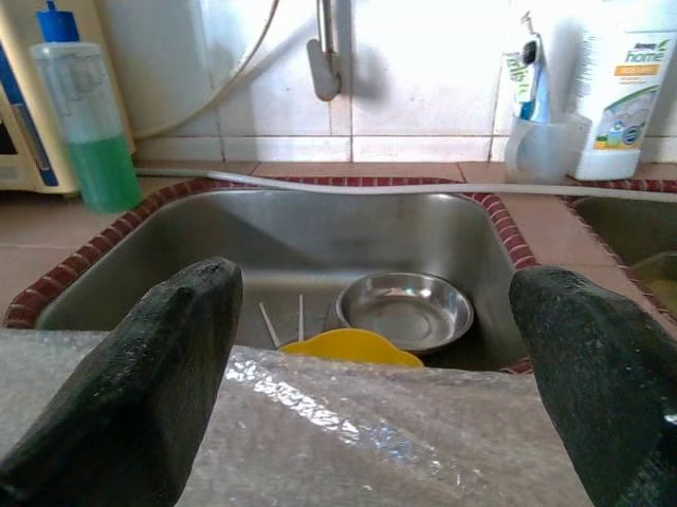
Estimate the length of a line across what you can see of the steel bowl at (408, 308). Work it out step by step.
Real size ~ 16.7 cm
Edge pixels: (347, 286), (467, 330)
Size in pixels = sqrt((467 - 347)**2 + (330 - 286)**2) = 128 px
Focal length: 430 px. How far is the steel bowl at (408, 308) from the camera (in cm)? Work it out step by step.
Depth = focal length * real size / size in pixels = 430 * 16.7 / 128 = 56.1 cm
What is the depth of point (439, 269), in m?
0.562
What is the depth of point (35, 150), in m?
0.470
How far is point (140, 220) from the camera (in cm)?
49.1
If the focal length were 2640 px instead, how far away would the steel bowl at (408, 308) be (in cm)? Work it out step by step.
Depth = focal length * real size / size in pixels = 2640 * 16.7 / 128 = 344.4 cm
